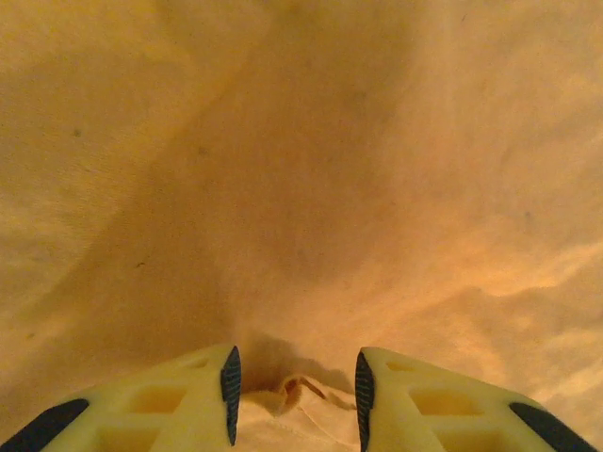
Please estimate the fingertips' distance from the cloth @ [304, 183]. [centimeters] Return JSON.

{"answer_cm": 5.6}

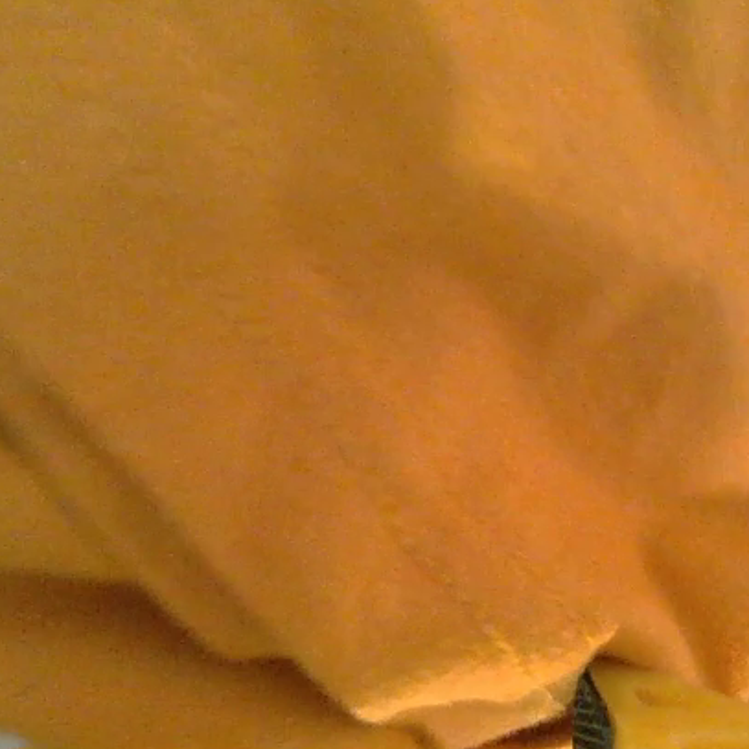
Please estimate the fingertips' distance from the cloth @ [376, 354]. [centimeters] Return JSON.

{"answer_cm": 4.8}

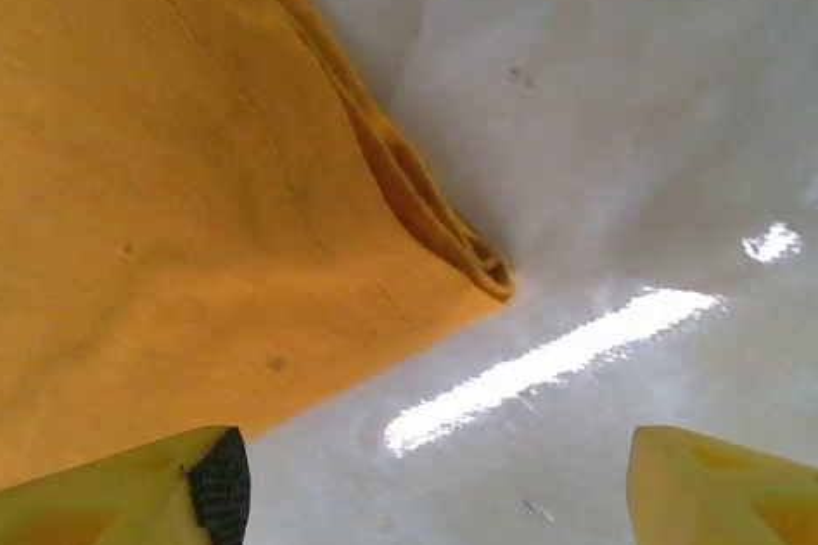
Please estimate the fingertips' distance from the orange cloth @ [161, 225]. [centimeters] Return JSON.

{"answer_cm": 7.1}

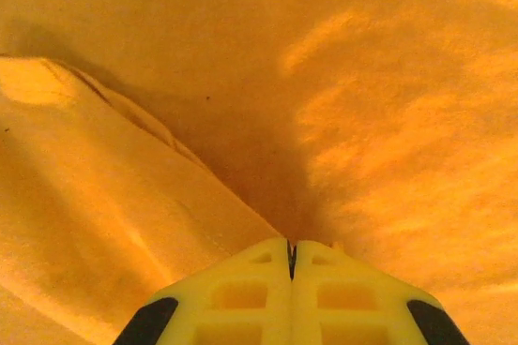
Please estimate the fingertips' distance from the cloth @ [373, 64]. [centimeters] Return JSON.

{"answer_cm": 7.4}

